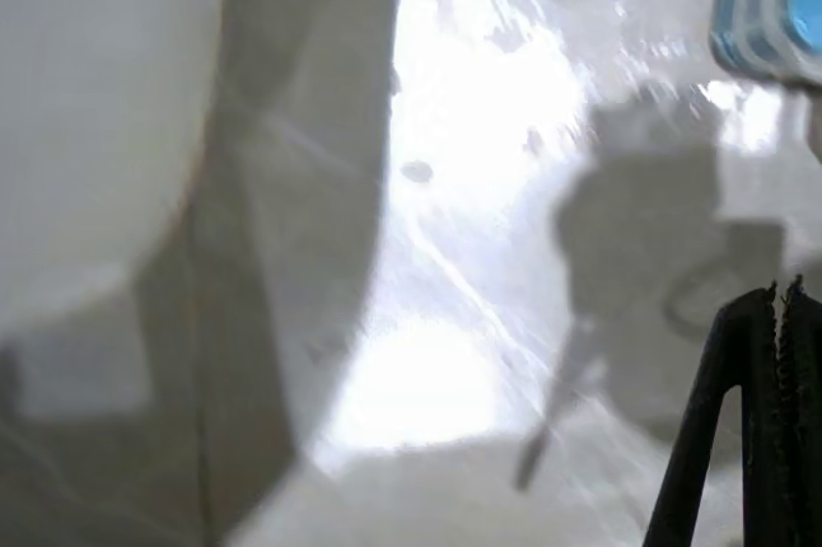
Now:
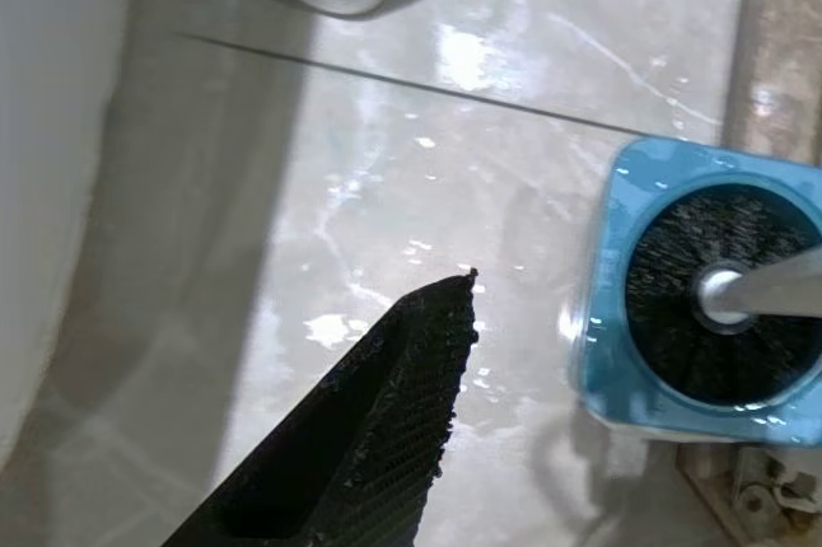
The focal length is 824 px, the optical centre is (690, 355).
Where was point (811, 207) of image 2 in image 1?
out of view
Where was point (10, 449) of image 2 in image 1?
[201, 146]
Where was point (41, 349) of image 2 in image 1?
[211, 44]
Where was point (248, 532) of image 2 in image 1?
on the gripper
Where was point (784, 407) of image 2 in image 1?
out of view
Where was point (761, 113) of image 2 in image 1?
out of view
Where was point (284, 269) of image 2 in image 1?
out of view
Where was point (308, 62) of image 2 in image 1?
out of view
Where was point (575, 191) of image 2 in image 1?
out of view
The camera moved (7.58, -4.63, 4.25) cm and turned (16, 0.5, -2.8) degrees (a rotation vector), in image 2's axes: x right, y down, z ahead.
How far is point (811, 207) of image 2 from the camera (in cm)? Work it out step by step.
In image 1: out of view, so can't triangulate
Depth ≈ 29.8 cm
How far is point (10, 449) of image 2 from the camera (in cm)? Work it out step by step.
In image 1: (201, 146)
Lens distortion: too large to triangulate
Depth ≈ 40.1 cm
